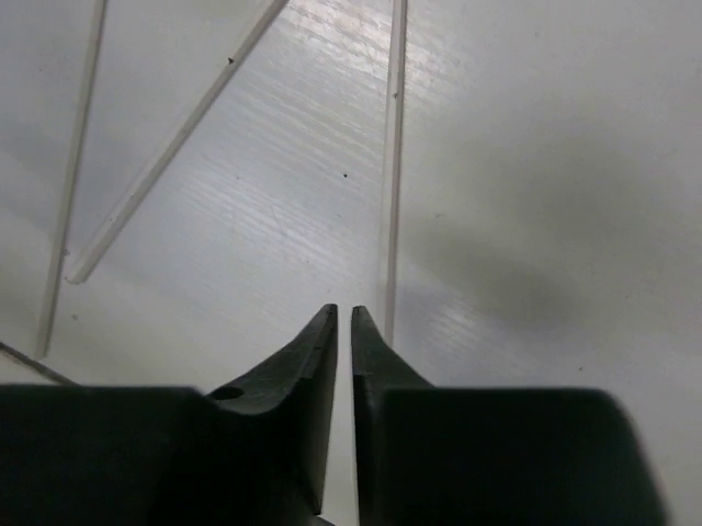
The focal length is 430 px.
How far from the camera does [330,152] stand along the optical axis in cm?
17.9

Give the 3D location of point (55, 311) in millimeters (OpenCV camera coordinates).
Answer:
(-171, 29, 239)

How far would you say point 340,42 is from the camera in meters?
0.16

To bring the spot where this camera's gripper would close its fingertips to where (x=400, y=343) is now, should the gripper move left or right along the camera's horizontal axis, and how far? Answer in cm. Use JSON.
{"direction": "right", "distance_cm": 2.5}

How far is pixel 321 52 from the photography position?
16.7 cm

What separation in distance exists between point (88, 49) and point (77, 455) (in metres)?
0.21

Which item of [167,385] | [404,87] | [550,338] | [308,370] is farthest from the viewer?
[167,385]

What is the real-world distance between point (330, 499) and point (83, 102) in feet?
0.65

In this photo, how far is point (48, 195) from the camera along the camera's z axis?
0.21m

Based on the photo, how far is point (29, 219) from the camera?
0.727 feet

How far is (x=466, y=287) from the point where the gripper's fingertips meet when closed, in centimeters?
6.4

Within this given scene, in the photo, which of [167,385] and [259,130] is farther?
[167,385]

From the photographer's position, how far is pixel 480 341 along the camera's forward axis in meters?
0.19

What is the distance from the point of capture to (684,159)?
6.06 inches

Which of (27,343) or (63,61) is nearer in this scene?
(63,61)

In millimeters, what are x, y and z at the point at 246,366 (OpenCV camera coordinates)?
(-60, 56, 224)

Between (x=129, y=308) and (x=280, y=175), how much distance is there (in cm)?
11.5

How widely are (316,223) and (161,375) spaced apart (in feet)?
0.43

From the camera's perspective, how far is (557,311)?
0.596ft

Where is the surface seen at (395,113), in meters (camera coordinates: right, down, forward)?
(0.014, -0.058, 0.169)

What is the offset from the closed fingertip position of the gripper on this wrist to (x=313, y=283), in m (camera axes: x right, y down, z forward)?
(-0.016, -0.008, 0.051)

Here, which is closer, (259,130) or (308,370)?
(308,370)

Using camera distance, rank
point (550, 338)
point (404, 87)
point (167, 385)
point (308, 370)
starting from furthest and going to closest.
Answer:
point (167, 385)
point (550, 338)
point (404, 87)
point (308, 370)

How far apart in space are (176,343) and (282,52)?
0.16 meters

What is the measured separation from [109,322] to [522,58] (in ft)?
0.78

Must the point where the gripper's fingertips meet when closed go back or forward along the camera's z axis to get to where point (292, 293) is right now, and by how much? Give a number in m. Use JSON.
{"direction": "forward", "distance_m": 0.055}

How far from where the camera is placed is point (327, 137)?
177 mm
